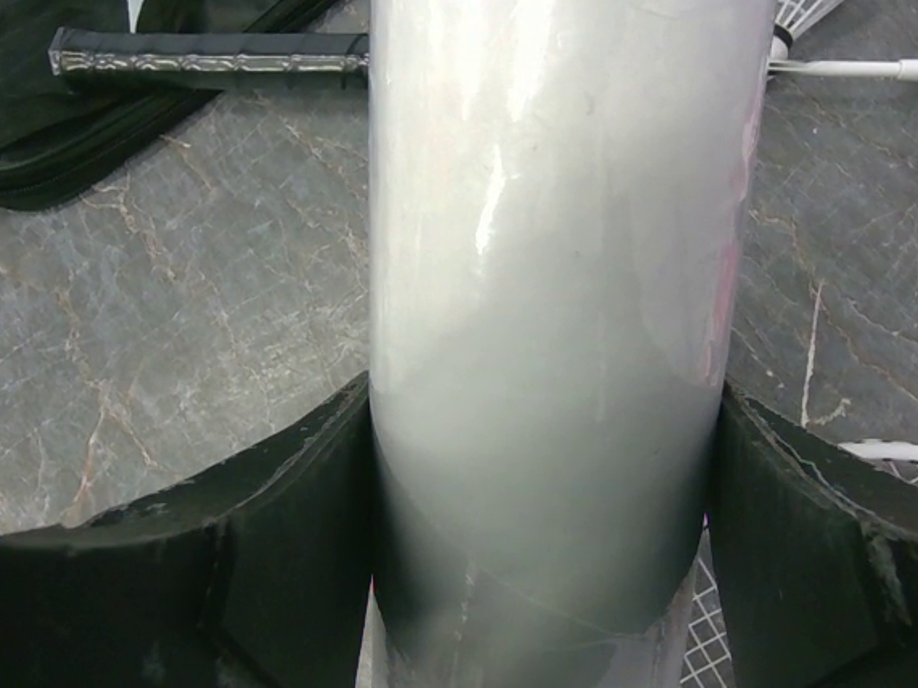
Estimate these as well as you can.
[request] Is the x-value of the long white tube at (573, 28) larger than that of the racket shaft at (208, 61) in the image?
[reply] yes
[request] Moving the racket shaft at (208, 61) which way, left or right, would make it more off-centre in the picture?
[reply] left
